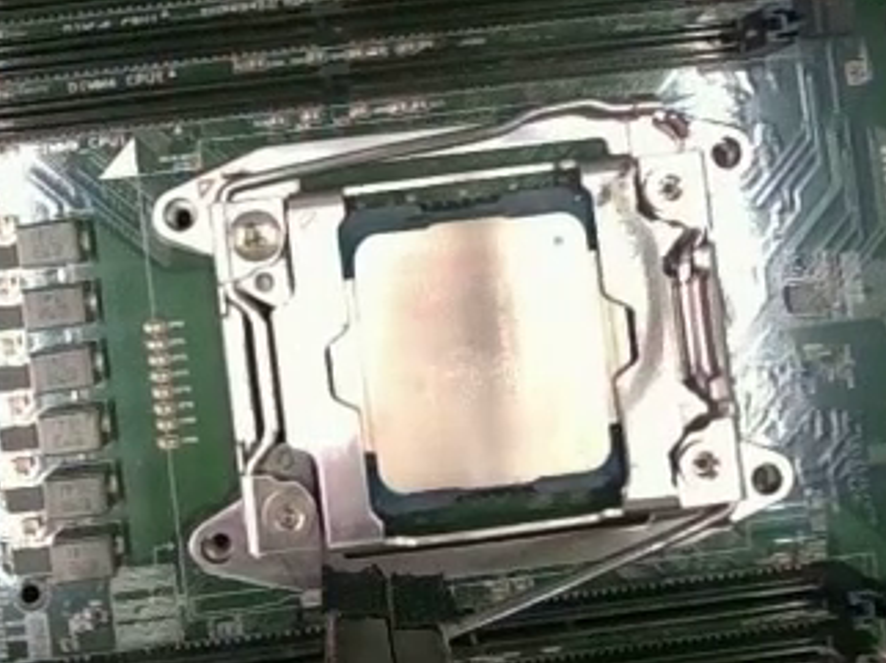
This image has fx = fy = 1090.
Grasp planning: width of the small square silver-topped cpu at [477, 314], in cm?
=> The real-world width of the small square silver-topped cpu at [477, 314] is close to 4.1 centimeters.
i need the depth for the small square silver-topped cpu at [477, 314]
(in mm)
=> The small square silver-topped cpu at [477, 314] is at a depth of 180 millimeters.
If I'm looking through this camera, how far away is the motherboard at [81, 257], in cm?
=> The range from the camera to the motherboard at [81, 257] is 18.2 centimeters.
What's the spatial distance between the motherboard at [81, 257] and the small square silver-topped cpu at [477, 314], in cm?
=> distance from the motherboard at [81, 257] to the small square silver-topped cpu at [477, 314] is roughly 6.7 centimeters
